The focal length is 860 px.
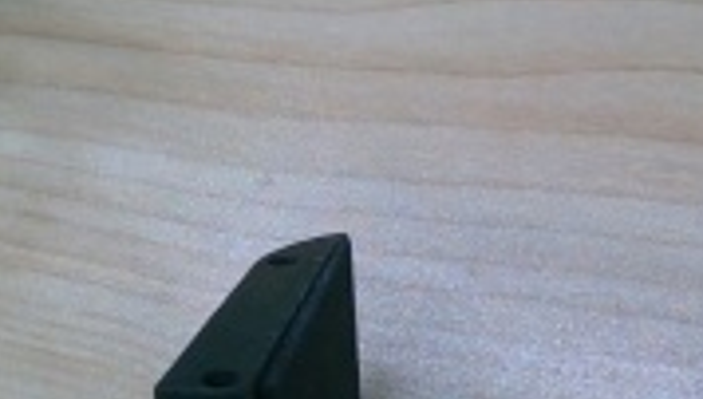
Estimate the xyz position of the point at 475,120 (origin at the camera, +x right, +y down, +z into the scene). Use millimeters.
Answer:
(19, -12, 130)

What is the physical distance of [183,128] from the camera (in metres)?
0.137

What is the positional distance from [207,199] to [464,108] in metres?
0.040

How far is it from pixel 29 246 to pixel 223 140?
3.0cm

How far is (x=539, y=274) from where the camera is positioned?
0.113m

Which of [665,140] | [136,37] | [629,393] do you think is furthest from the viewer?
[136,37]

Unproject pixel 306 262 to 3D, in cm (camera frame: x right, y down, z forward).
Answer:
(-0.4, 0.7, 8.9)

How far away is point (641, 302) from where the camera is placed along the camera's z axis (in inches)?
4.27

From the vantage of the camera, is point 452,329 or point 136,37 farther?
point 136,37

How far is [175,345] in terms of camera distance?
0.116 metres

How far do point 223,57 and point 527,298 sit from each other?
0.210ft

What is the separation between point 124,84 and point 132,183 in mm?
19

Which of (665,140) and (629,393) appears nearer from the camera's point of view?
(629,393)

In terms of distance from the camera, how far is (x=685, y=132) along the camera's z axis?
12.3 cm

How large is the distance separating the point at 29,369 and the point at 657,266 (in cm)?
8.3

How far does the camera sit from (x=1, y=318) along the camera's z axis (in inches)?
4.84

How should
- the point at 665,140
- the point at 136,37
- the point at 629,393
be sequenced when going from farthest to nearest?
1. the point at 136,37
2. the point at 665,140
3. the point at 629,393

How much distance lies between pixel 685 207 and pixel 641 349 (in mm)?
23

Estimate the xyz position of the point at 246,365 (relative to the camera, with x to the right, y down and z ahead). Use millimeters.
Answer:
(-8, 13, 69)

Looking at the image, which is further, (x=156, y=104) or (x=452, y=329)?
(x=156, y=104)

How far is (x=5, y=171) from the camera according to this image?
0.450 ft

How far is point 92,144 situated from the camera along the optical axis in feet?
0.451

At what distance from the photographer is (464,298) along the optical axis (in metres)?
0.113
